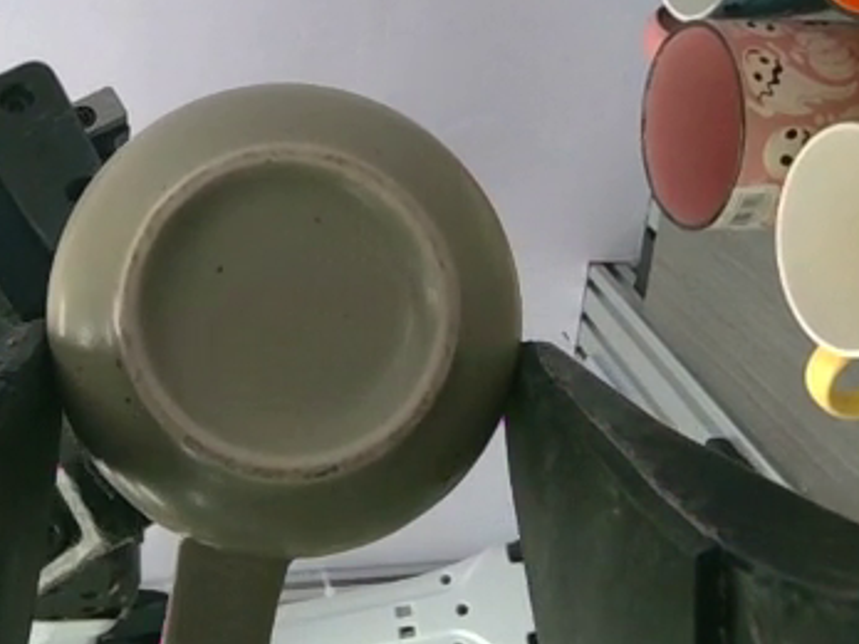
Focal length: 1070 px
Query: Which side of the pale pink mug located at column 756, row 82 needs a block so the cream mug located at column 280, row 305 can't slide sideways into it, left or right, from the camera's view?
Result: Left.
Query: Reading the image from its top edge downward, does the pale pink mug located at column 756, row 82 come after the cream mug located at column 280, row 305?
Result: No.
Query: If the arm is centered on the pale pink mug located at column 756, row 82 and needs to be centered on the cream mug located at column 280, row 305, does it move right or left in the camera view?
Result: Left.
